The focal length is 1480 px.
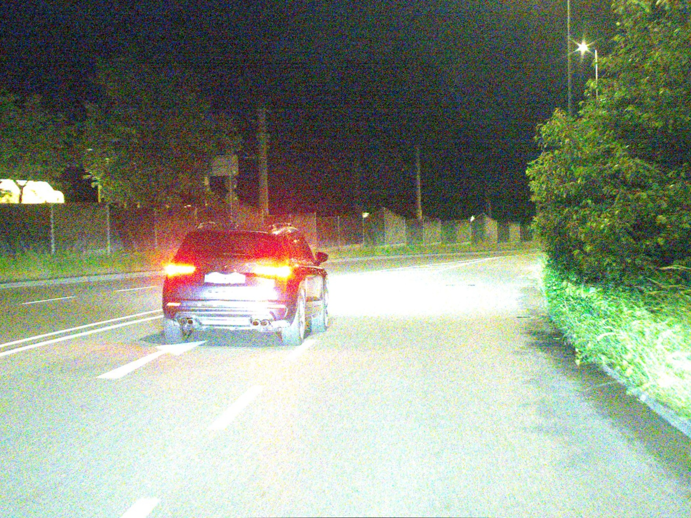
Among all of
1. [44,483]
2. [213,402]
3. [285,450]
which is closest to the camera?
[44,483]

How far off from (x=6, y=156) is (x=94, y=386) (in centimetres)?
2984

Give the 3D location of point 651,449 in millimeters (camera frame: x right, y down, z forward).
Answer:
(2234, 1380, 10780)

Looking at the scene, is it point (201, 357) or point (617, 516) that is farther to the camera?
point (201, 357)

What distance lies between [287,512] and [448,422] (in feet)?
13.1

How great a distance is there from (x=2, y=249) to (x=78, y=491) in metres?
33.1

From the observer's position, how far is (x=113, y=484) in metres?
8.77

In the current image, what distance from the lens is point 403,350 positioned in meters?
19.1

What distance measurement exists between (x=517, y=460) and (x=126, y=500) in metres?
2.87

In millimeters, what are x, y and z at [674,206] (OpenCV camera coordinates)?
(3350, -531, 15024)

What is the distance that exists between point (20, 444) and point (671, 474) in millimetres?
4405

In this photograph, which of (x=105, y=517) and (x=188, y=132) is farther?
(x=188, y=132)

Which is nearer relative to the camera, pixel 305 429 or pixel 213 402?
pixel 305 429

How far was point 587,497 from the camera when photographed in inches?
338

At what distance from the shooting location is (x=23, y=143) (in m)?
44.8

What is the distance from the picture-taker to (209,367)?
16.3 metres

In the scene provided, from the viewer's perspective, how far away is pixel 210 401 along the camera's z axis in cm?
1306

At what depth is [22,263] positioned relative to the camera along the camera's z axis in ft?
123

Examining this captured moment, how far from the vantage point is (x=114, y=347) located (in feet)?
61.0

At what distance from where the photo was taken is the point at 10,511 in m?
7.95

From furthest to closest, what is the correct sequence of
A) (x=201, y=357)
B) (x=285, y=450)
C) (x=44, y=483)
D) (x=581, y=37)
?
1. (x=581, y=37)
2. (x=201, y=357)
3. (x=285, y=450)
4. (x=44, y=483)

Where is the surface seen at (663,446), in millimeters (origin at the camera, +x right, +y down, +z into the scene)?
(2308, 1356, 10734)

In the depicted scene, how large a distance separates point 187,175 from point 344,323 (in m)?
30.1
